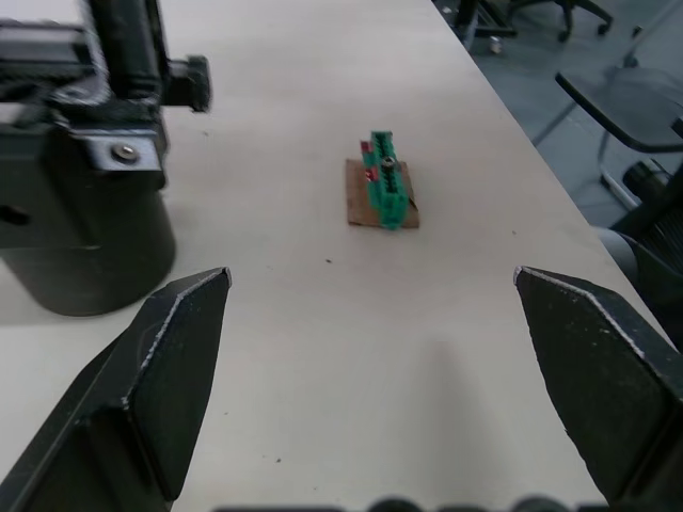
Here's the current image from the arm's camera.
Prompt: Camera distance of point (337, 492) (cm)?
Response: It's roughly 11cm from the lens.

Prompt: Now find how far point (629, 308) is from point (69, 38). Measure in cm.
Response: It comes to 14cm.

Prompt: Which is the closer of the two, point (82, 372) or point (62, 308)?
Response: Point (82, 372), by the look of it.

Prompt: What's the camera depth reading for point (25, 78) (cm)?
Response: That's 10cm.

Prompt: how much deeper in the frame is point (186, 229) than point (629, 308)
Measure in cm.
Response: Around 9cm deeper.

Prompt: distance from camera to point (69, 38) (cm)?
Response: Maybe 11cm.

